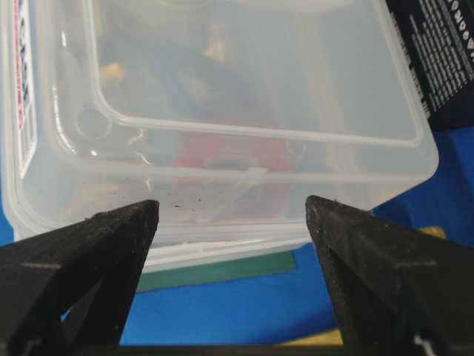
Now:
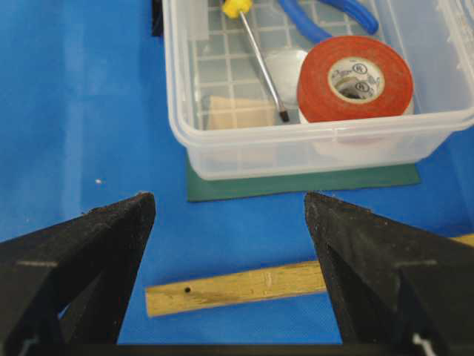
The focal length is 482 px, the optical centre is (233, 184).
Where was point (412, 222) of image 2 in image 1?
[287, 311]
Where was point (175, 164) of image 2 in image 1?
hidden
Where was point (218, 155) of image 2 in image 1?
hidden
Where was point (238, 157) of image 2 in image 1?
hidden
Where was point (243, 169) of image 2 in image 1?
hidden
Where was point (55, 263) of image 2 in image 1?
on the gripper
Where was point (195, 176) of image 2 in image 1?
hidden
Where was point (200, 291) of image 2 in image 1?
out of view
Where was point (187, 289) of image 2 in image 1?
out of view
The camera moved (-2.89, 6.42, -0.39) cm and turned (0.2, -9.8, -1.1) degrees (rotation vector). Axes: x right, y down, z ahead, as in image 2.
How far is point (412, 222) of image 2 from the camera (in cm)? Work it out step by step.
Match in image 1: (287, 311)
Lens distortion: small
With the camera's turn undone = (287, 311) rotated by (-0.2, 9.8, 1.1) degrees = (370, 319)
Shift in y = 319 - 222 = 97 px
Pixels from centre = 319 - 184 = 135 px
Depth = (focal length · move down - pixels from centre · move ahead) / shift = (482 · 6.42 - 135 · (-0.39)) / 97 = (3094.44 - (-52.65)) / 97 = 3147.09 / 97 = 32.4 cm
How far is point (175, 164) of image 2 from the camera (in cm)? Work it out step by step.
Match in image 1: hidden, so can't triangulate
Depth by eye ≈ 33.9 cm
